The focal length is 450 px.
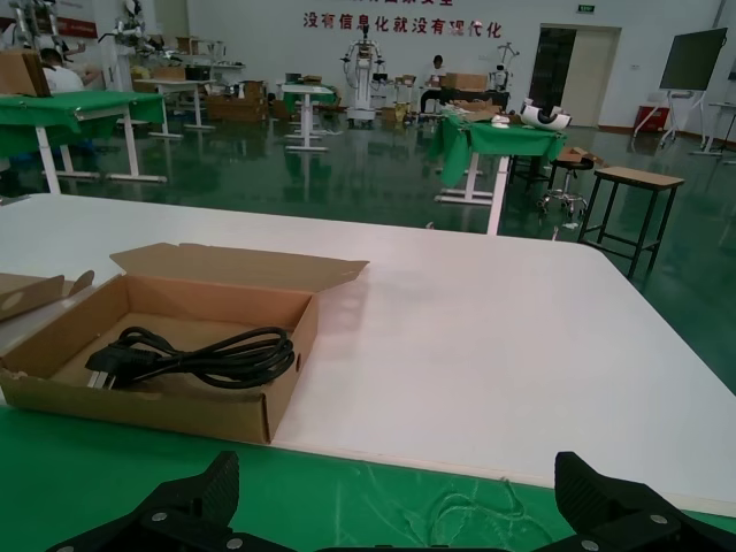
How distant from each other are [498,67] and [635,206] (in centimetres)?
363.7

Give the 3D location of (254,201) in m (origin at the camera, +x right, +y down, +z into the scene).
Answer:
(-0.917, -0.611, 3.572)

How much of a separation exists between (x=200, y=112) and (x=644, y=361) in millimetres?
6847

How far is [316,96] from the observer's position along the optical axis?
5134 millimetres

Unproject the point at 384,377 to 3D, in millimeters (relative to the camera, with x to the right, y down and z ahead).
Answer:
(15, 106, 483)

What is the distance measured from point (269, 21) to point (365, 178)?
3952 millimetres

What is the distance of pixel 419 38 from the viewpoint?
262.88 inches

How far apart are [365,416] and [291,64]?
7.398 meters

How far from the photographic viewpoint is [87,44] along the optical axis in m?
5.445

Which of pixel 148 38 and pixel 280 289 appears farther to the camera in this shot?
pixel 148 38

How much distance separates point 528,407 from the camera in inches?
17.59

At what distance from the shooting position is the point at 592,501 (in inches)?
5.10

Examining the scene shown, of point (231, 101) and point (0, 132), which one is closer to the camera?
point (0, 132)

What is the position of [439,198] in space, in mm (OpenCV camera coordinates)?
(616, -714, 4006)

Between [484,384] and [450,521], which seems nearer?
[450,521]

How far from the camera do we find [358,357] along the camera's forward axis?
20.21 inches

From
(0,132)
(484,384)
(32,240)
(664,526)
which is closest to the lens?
(664,526)

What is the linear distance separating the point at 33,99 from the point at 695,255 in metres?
4.696

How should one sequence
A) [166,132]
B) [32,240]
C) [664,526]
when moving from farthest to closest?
1. [166,132]
2. [32,240]
3. [664,526]

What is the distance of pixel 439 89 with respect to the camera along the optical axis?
6215 mm

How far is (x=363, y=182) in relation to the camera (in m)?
4.317

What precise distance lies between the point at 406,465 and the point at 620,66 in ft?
26.223

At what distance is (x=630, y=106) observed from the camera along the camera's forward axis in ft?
22.320
